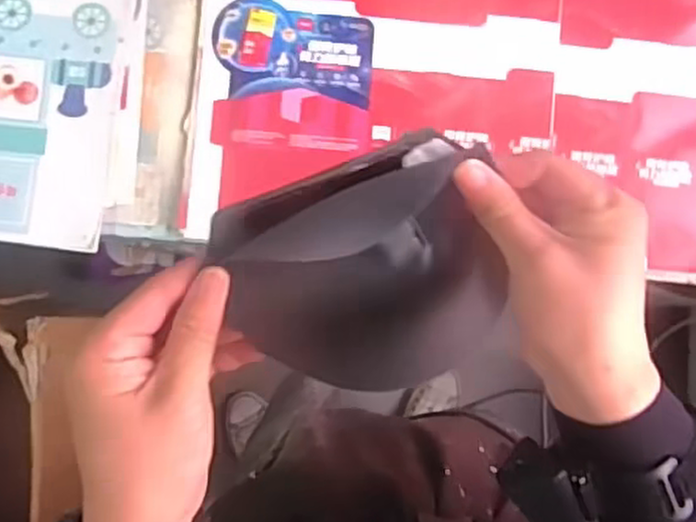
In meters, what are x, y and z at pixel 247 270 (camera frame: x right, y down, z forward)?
(-0.047, 0.005, 0.345)

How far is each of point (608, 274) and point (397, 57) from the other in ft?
1.754

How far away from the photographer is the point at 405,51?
2.660 ft

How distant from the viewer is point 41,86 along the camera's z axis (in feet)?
2.615

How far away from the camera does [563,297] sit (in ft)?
1.112

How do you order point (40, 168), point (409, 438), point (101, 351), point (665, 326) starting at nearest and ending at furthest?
1. point (101, 351)
2. point (409, 438)
3. point (40, 168)
4. point (665, 326)

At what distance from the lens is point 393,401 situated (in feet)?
5.200

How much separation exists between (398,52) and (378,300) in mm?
516

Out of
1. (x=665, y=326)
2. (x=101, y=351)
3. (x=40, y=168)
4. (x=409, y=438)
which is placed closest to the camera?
(x=101, y=351)

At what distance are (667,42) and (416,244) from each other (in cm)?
63.5

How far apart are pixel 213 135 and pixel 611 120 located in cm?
44.5

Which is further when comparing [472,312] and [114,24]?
[114,24]

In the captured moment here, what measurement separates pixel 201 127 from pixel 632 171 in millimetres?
480

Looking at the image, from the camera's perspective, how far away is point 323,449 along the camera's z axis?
54.0 cm

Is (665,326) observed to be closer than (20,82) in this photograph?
No

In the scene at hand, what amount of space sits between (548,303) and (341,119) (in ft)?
1.629

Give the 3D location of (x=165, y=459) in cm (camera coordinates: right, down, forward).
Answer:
(-8.2, 8.9, 33.0)

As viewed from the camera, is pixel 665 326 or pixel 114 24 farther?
pixel 665 326

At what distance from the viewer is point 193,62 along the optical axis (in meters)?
0.803

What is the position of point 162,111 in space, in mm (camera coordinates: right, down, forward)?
(-202, -163, 801)

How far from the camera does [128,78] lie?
2.629 feet

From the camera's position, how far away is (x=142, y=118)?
31.58 inches

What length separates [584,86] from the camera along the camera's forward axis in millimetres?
813
